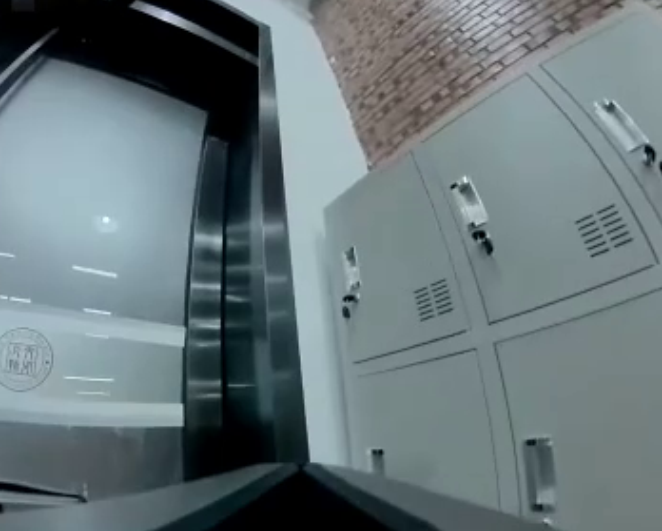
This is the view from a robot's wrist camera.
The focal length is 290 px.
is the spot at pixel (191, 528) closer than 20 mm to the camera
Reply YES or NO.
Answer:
NO
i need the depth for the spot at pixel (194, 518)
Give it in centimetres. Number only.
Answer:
5
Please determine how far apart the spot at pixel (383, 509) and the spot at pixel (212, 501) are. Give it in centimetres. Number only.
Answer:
5
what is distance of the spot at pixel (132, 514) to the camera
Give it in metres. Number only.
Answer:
0.04
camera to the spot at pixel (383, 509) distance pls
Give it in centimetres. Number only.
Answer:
6
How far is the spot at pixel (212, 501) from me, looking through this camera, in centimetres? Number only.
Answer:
6
